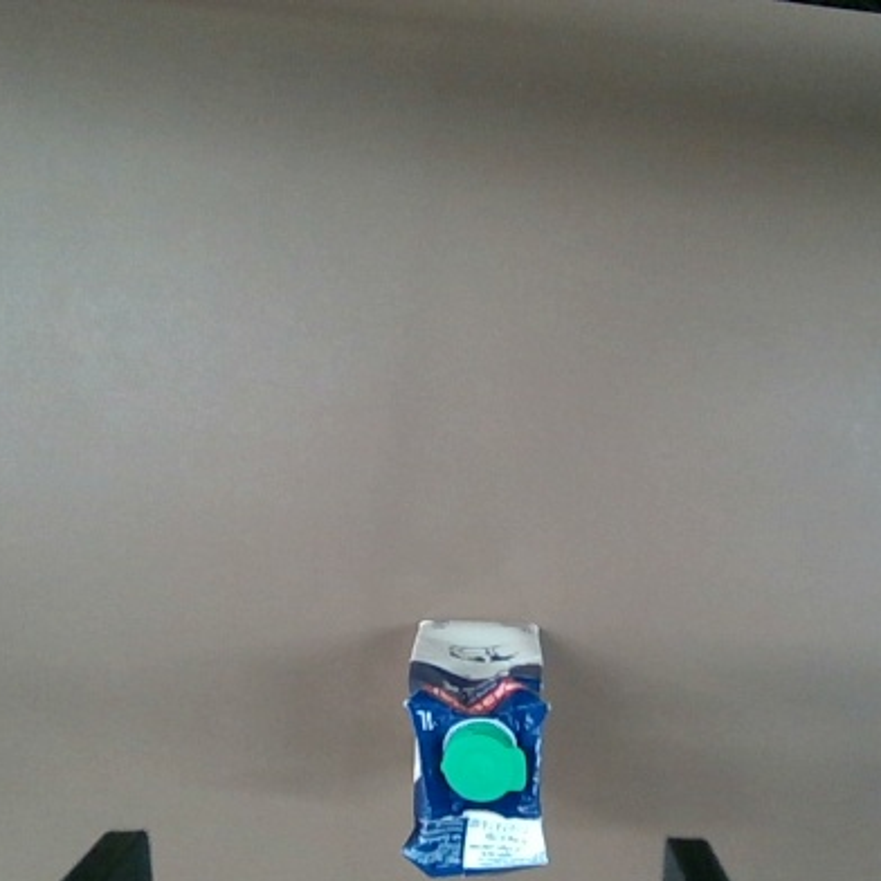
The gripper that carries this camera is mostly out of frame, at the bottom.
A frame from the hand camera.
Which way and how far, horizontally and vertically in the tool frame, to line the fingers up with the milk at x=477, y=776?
Aligning the claw with the milk at x=477, y=776 in the gripper's frame takes 0.015m to the right and 0.060m down.
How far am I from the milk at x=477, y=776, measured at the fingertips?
Right now, the milk at x=477, y=776 is 0.203m from the gripper tips.
